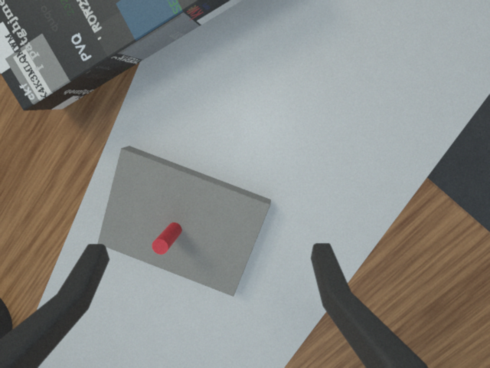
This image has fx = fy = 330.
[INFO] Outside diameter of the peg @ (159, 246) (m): 0.012 m
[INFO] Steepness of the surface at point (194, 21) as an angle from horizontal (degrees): 90 deg
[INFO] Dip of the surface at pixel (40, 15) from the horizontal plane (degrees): 0 deg
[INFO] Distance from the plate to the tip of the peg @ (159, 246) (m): 0.033 m
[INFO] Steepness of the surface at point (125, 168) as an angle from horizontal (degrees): 0 deg
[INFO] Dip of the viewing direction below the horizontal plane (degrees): 74 deg
